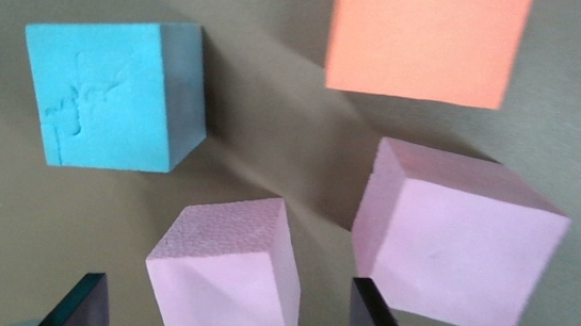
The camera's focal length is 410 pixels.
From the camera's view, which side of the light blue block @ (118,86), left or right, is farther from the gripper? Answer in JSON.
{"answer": "left"}
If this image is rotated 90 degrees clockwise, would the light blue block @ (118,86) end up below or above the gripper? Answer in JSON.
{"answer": "above"}
